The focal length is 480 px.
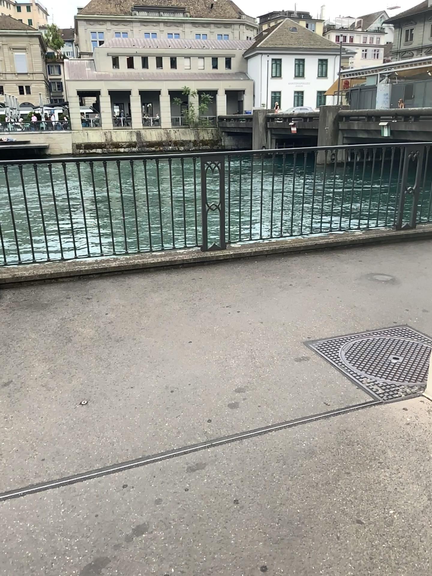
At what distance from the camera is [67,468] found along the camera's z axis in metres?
2.11

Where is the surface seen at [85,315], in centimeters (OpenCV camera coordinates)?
(-101, 26, 373)

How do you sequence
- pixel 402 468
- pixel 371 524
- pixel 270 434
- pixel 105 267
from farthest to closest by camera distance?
pixel 105 267 > pixel 270 434 > pixel 402 468 > pixel 371 524

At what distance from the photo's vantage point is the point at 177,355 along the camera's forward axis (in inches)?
121

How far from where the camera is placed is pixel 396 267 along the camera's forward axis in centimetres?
469

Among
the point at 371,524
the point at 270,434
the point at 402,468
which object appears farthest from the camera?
the point at 270,434

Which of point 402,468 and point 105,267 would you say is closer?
point 402,468

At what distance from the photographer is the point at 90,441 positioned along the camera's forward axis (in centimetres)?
228

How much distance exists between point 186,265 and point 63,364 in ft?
6.81

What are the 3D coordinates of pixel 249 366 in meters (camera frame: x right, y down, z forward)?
(0.21, 0.52, 2.91)

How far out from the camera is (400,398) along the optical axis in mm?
2521

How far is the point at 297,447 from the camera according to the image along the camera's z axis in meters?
2.17

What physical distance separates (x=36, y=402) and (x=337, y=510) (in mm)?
1644

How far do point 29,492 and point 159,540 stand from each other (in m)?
0.63

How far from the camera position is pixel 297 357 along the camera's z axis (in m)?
3.00

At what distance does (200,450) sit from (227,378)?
26.0 inches

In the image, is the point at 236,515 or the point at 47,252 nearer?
the point at 236,515

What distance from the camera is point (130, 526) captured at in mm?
1790

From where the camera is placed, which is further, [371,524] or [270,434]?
[270,434]

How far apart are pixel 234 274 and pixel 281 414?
2253 mm

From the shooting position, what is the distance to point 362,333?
3.27m

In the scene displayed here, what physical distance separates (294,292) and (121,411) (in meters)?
2.04

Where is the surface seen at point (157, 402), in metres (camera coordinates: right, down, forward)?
(-0.31, 0.65, 2.56)
